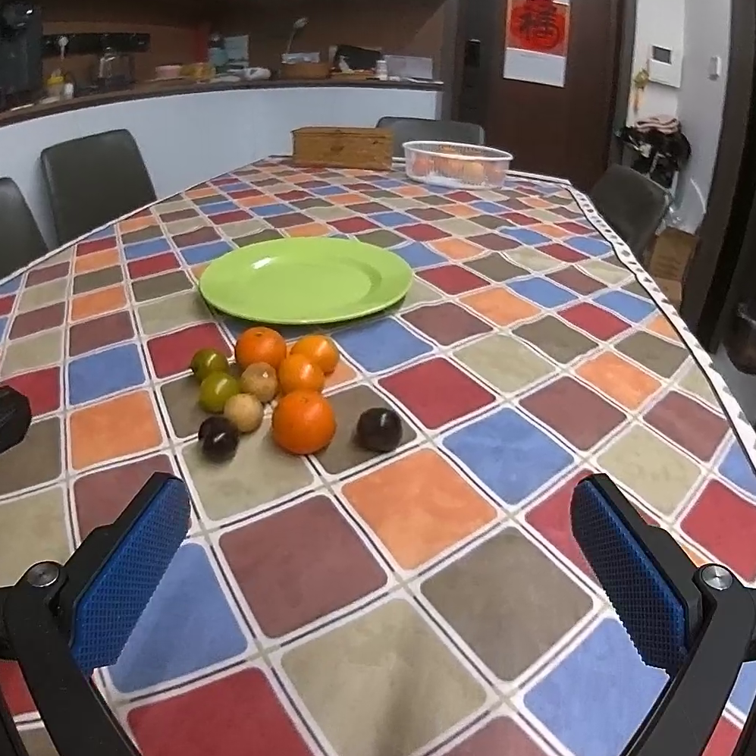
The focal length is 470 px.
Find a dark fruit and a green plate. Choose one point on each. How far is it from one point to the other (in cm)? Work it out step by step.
Dark fruit: pixel (379, 428), depth ≈ 28.3 cm
Green plate: pixel (282, 281), depth ≈ 49.6 cm
Difference across the image ≈ 15.6 cm
Depth difference = 49.6 - 28.3 = 21.3 cm
Straight-line distance = sqrt(difference across the image^2 + depth difference^2) = sqrt(15.6^2 + 21.3^2) = 26.4 cm
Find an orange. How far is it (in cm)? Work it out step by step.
Location: (303, 418)
Opposite edges: (271, 422), (335, 422)
Apparent size = 335 - 271 = 64 px
Physical size ≈ 3.9 cm
Depth = focal length * physical size / apparent size = 470 * 3.9 / 64 = 28.6 cm
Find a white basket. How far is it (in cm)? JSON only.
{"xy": [450, 164], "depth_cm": 96.0}
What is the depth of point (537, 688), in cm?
15.5
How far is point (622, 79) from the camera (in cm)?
191.5
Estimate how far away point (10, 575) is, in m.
0.170
